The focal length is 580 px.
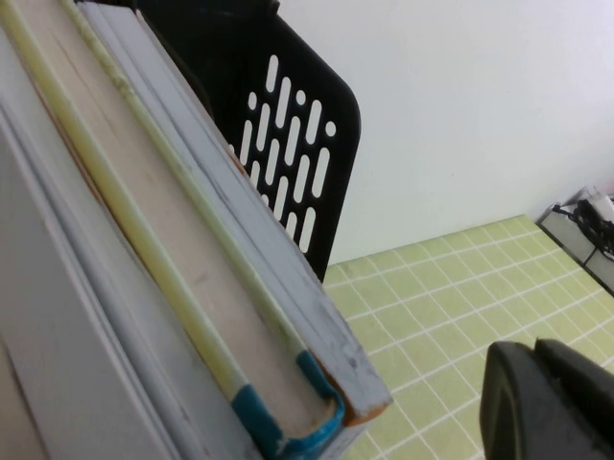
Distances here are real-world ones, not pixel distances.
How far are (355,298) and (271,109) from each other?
334 millimetres

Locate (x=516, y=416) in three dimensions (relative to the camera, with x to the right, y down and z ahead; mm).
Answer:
(32, 28, 90)

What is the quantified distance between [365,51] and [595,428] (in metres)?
0.359

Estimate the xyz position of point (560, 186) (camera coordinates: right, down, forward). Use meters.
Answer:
(0.410, -0.081, 0.960)

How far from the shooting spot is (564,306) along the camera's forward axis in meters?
0.821

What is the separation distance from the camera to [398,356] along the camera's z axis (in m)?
0.587

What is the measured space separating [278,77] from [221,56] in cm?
3.6

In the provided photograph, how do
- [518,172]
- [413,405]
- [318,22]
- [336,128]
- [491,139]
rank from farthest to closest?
[518,172] → [491,139] → [413,405] → [318,22] → [336,128]

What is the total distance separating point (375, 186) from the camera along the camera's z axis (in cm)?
57.4

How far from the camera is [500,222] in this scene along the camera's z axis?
93.1 cm

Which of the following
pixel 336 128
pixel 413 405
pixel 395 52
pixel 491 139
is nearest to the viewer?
pixel 336 128

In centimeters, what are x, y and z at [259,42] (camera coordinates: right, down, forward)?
(-2.8, -10.9, 32.9)

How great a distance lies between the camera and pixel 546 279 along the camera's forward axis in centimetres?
85.8

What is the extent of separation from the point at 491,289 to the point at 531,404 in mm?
707

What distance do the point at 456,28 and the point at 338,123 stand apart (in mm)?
212

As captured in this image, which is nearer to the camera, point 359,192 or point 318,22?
point 318,22

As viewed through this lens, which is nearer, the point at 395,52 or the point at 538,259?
the point at 395,52

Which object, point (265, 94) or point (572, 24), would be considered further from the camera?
point (572, 24)

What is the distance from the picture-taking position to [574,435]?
81 millimetres

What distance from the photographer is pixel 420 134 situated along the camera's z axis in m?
0.549

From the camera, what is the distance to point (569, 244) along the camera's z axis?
3.349 ft

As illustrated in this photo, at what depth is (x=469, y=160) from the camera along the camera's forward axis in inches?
26.08

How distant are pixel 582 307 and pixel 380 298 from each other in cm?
36.9
